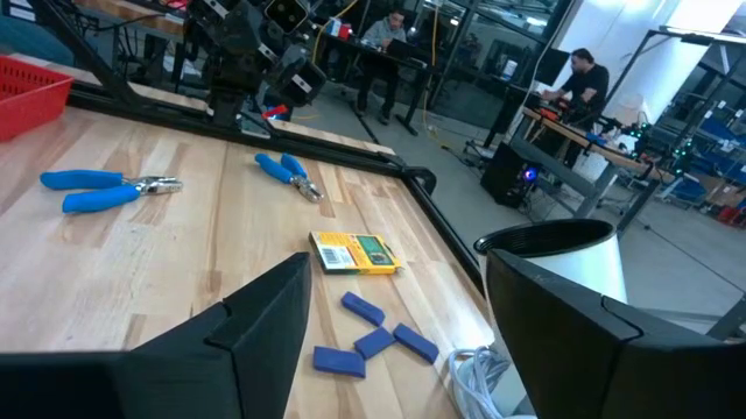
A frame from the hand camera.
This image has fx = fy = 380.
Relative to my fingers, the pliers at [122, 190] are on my left.
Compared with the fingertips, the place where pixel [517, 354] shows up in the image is lower.
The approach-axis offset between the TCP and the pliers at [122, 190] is 31 centimetres.
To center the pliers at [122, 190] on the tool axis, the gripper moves 29 centimetres left and 8 centimetres down.
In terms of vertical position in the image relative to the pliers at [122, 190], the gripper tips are further down.
